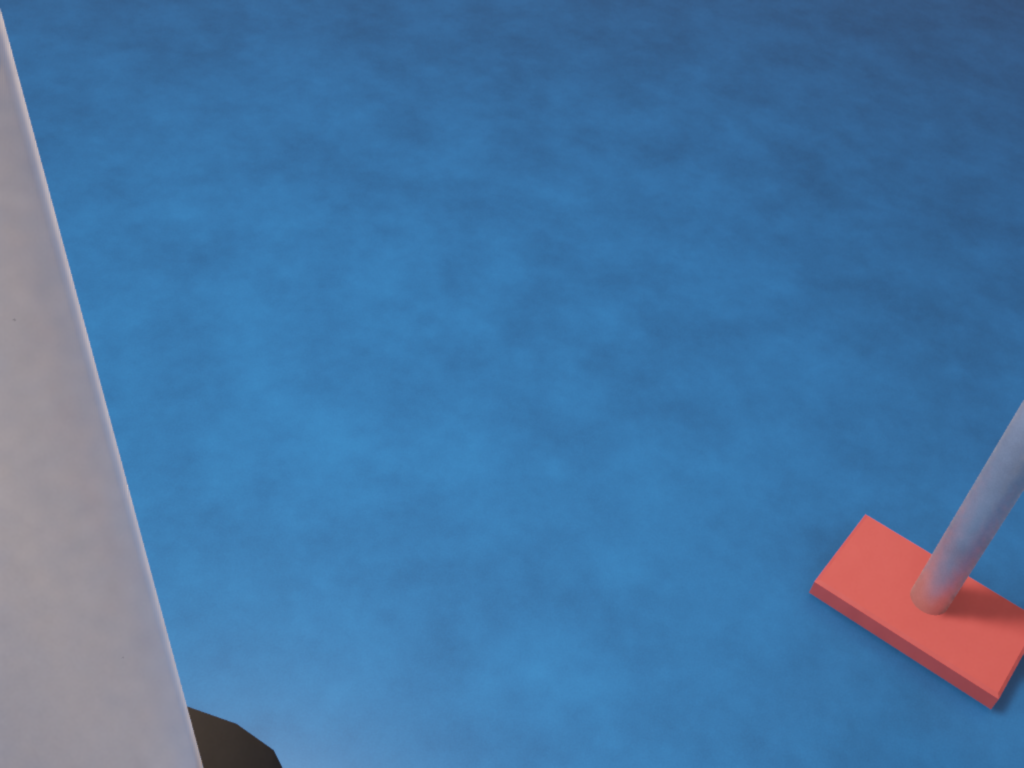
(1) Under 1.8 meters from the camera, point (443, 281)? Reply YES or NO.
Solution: YES
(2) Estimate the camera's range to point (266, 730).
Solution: Around 0.619 meters.
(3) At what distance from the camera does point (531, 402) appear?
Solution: Approximately 0.813 meters.
